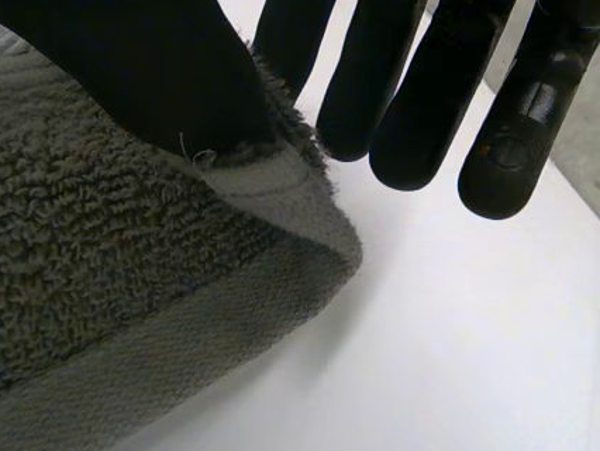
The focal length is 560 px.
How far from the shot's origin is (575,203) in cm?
46.8

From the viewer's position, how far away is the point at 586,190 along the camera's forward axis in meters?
0.495

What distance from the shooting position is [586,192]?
49.5 cm

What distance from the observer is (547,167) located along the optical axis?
0.472 metres

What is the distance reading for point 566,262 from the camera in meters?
0.405
